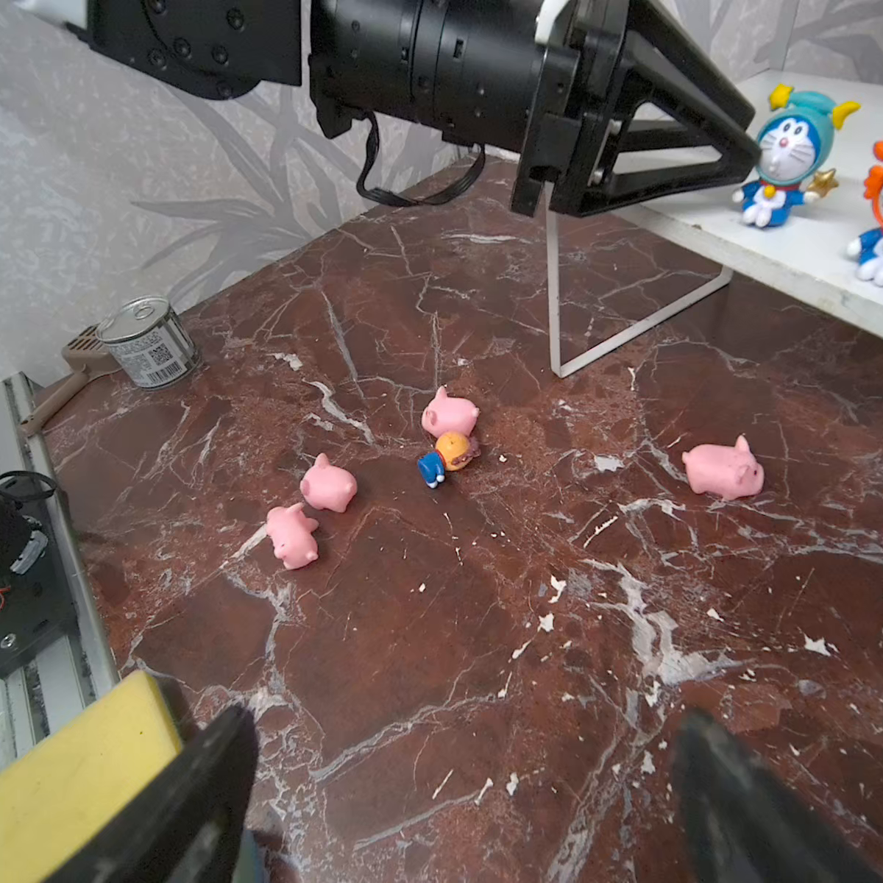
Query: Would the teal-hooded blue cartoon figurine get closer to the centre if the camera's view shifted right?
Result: yes
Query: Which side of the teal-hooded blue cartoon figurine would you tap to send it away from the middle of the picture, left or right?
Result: left
